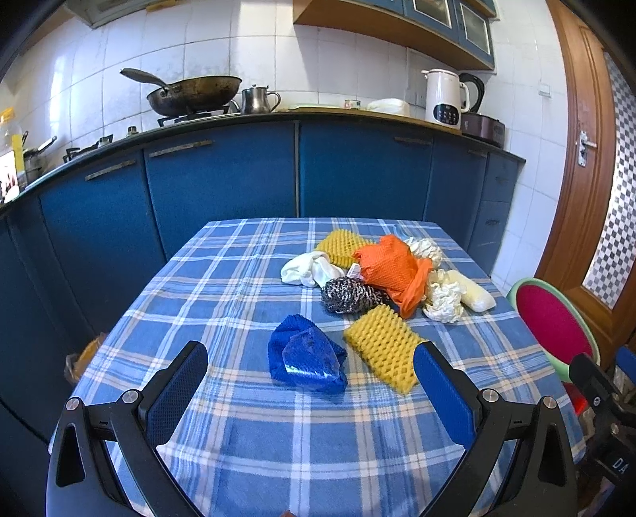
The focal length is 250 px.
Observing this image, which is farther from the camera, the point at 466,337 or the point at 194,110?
the point at 194,110

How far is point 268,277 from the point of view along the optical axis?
0.340 m

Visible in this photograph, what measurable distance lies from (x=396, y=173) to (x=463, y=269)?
0.443 m

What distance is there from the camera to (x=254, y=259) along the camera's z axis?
38.0 centimetres

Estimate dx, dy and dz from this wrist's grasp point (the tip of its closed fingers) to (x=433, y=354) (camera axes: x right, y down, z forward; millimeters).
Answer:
(54, 2, -35)

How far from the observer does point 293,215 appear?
0.650 m

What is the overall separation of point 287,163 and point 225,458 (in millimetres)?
599

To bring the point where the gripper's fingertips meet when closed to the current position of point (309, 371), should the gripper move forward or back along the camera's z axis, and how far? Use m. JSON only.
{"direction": "forward", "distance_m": 0.048}

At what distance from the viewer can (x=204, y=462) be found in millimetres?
127

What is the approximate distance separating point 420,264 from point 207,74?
1086mm

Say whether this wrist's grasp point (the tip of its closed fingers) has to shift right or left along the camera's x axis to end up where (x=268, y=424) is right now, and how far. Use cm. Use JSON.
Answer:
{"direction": "left", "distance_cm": 3.5}

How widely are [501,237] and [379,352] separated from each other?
141.1 cm

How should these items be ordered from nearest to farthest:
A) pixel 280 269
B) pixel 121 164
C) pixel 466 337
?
pixel 466 337 < pixel 280 269 < pixel 121 164

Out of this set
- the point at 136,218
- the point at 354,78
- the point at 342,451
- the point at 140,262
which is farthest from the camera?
the point at 354,78

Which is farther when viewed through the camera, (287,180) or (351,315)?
(287,180)

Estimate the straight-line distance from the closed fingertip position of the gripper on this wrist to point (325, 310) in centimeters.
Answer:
15.3

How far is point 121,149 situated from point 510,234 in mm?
1751

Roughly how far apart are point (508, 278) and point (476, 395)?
1572 mm

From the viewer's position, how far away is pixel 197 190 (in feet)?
1.717

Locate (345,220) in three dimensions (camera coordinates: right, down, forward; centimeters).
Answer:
(7.2, -11.4, 53.3)

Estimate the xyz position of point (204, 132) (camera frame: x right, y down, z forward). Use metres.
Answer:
(-0.250, -0.320, 0.458)

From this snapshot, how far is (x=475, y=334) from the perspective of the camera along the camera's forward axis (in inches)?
9.36

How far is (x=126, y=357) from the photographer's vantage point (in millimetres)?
200

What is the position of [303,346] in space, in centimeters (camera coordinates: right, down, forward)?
(-0.8, 6.2, 19.9)

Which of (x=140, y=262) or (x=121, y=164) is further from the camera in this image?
(x=140, y=262)

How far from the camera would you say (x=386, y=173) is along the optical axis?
673 millimetres

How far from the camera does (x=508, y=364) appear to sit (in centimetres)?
19.1
